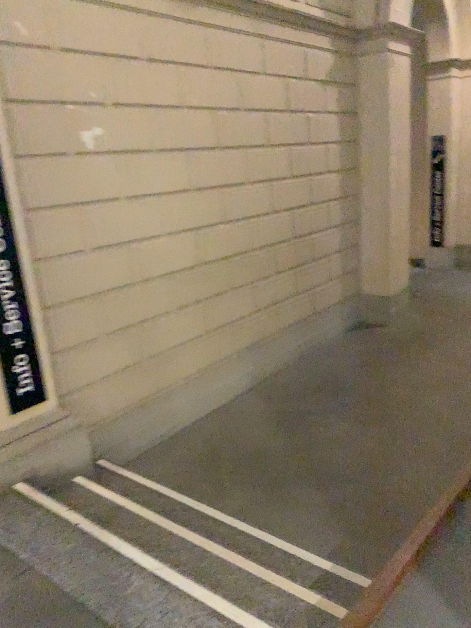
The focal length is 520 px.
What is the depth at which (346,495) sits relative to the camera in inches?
118

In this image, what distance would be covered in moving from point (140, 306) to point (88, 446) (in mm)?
985

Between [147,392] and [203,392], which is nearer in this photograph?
[147,392]

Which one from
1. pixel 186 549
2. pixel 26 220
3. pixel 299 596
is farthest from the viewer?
pixel 26 220

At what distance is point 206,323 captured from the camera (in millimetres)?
4223

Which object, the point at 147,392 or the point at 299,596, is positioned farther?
the point at 147,392

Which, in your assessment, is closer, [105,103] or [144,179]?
[105,103]

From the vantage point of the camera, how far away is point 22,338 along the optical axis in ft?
9.21

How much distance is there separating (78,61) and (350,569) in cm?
304

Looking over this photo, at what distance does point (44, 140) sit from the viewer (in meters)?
2.90

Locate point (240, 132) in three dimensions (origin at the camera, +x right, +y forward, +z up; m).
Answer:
(0.05, 4.29, 1.44)

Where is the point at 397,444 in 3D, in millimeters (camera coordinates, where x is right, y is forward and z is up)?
(1087, 3477, -913)

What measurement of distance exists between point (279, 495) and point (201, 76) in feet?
9.73

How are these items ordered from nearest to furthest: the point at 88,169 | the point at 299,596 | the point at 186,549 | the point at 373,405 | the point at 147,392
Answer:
the point at 299,596 < the point at 186,549 < the point at 88,169 < the point at 147,392 < the point at 373,405

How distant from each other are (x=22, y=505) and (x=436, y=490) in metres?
2.23

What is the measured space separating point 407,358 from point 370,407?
1.06 metres

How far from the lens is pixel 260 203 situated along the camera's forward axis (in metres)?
4.61

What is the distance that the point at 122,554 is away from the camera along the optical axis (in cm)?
211

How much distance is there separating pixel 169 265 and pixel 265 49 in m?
2.15

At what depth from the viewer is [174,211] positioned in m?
3.77

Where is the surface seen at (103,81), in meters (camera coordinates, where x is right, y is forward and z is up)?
(-0.80, 3.17, 1.37)

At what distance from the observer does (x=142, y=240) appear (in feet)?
11.7

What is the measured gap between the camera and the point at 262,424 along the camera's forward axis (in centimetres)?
390
